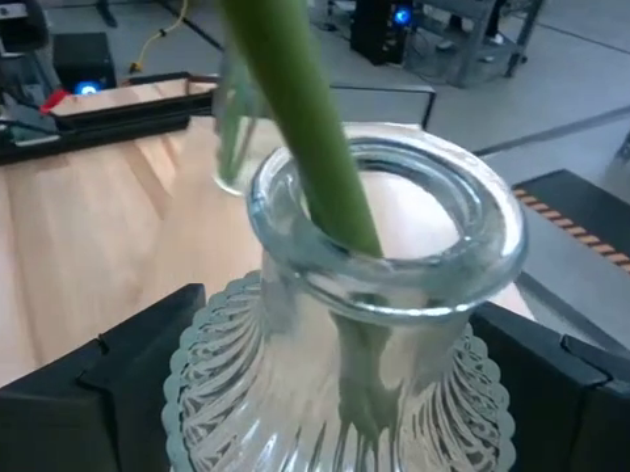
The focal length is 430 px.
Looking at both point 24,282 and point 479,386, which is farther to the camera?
point 24,282

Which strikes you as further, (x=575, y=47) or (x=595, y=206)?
(x=575, y=47)

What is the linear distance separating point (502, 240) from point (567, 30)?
5395 mm

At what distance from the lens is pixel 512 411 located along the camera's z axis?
0.253ft

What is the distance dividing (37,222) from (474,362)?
1.604 feet

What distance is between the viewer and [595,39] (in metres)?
4.279

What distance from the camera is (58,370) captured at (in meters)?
0.062

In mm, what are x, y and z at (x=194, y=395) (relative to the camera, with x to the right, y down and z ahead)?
(-23, 30, 79)

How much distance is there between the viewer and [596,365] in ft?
0.222

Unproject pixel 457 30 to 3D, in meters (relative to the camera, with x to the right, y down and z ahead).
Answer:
(1.102, -1.599, 3.375)

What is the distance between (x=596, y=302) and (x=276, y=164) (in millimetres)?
2085

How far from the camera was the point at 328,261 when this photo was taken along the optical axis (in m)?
0.068

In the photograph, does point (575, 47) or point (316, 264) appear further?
point (575, 47)

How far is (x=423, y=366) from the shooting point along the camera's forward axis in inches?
3.05

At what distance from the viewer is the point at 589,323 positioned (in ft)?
5.615

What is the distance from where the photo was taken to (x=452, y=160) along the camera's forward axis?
3.50 inches

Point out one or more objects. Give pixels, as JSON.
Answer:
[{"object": "ribbed glass vase", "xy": [349, 348]}]
